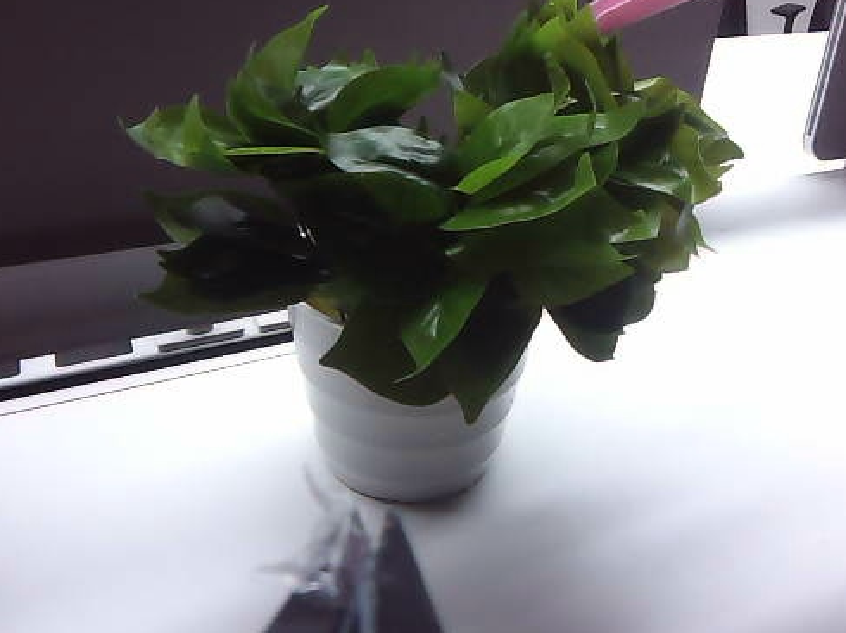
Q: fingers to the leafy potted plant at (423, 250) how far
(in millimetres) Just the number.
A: 231
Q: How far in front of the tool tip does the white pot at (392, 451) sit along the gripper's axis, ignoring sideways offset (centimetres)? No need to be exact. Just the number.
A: 27
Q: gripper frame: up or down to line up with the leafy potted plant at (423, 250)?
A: down
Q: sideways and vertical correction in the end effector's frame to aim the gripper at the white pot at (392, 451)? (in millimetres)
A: left by 23; down by 250
